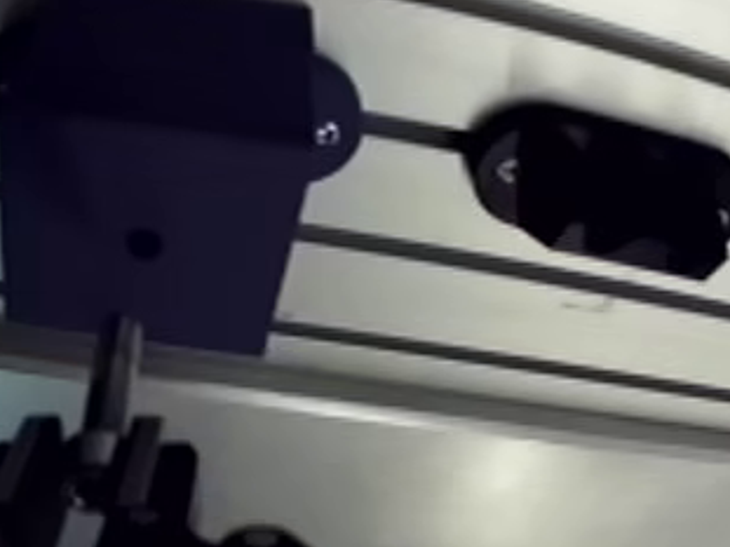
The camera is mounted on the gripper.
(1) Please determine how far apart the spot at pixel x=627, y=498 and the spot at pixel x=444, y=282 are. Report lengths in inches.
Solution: About 6.9 in.
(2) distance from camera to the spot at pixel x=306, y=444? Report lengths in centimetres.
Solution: About 38.4 cm.
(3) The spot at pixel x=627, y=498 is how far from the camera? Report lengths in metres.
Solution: About 0.427 m.
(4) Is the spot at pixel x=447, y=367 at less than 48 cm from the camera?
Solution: Yes.
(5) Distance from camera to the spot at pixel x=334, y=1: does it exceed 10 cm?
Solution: Yes.
